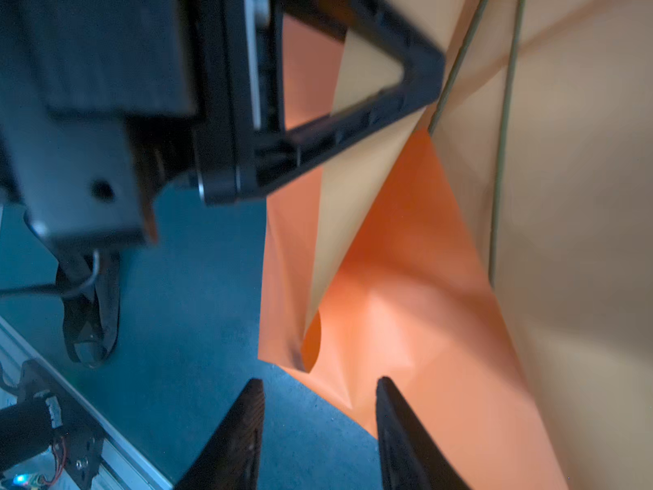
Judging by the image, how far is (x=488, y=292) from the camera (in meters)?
0.163

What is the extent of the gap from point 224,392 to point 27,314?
387 mm

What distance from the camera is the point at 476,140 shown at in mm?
167

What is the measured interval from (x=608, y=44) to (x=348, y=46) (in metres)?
0.154

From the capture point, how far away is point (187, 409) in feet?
0.839

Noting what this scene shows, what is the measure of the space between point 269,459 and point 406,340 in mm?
147

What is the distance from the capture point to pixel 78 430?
30.6 centimetres

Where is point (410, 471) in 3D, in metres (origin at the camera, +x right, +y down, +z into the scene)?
(0.021, 0.053, 0.071)

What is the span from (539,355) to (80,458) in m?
0.458

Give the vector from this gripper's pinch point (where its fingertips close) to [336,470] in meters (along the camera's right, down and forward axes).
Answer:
(0.013, 0.100, 0.102)

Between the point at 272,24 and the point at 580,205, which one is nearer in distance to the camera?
the point at 272,24

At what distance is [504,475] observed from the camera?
0.523ft

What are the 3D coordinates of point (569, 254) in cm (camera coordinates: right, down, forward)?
(12.6, 0.4, 15.1)

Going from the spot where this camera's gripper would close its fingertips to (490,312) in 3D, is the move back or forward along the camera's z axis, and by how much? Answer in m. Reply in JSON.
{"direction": "forward", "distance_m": 0.067}

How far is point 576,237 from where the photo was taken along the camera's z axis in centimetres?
15.0

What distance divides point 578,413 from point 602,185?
109 millimetres

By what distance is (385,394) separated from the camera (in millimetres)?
92

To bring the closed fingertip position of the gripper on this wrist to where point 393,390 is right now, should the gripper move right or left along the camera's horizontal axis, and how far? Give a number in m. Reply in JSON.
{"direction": "right", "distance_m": 0.028}

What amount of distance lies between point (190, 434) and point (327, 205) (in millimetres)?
271

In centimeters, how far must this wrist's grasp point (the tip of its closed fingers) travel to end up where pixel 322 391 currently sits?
11.2

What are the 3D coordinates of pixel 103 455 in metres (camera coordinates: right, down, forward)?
(-0.256, 0.226, 0.304)

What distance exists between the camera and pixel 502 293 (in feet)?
0.531

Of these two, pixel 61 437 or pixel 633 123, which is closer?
pixel 633 123

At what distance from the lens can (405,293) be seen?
6.97 inches

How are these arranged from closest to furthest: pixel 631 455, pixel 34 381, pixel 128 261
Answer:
pixel 631 455
pixel 128 261
pixel 34 381

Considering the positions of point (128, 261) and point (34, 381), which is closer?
point (128, 261)

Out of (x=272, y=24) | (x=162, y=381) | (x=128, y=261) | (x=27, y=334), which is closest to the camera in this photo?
(x=272, y=24)
